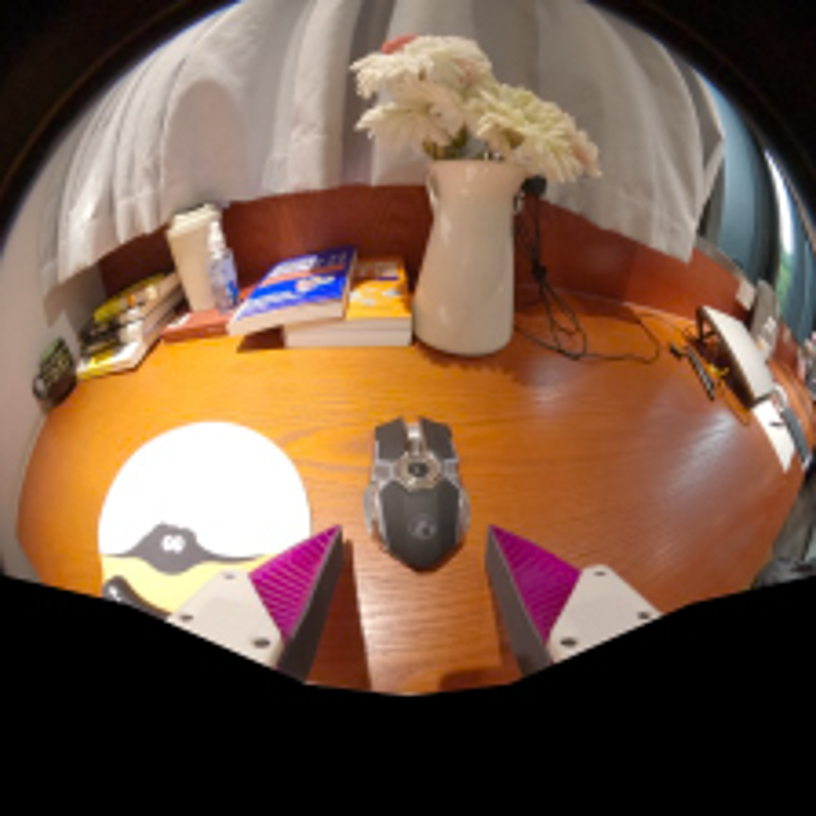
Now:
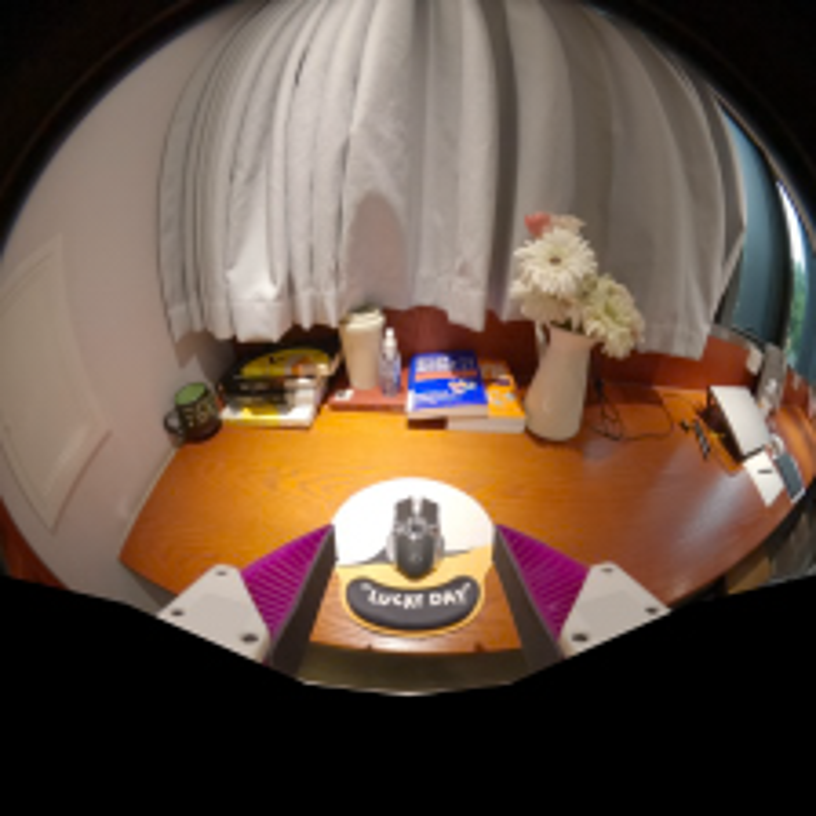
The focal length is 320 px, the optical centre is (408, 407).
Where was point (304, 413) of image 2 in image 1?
[130, 350]
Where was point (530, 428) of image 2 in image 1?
[420, 335]
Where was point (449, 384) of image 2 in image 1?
[298, 283]
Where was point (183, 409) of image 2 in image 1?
[42, 370]
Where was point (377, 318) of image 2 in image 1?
[204, 213]
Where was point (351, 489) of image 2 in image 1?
[141, 443]
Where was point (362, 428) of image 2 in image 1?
[186, 359]
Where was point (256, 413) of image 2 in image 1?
[98, 360]
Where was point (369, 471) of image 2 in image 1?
[168, 416]
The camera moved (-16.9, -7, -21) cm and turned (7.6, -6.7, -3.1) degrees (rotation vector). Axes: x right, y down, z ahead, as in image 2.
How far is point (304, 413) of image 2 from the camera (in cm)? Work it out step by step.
In image 1: (130, 350)
Lens distortion: too large to triangulate
Estimated depth: about 59.9 cm
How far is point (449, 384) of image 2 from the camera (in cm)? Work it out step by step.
In image 1: (298, 283)
Lens distortion: too large to triangulate
Estimated depth: about 61.9 cm
